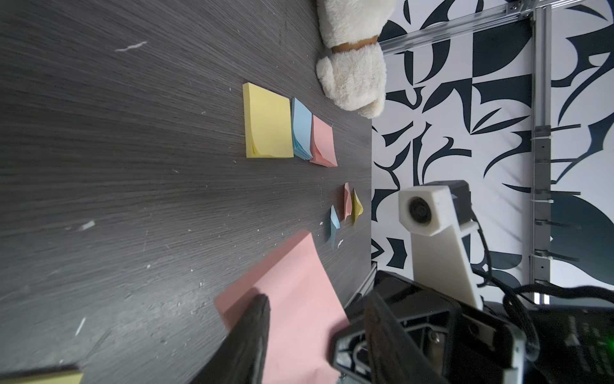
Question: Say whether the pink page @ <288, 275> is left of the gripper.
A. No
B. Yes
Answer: B. Yes

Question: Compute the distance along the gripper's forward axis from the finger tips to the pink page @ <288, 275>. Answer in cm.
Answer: 0.8 cm

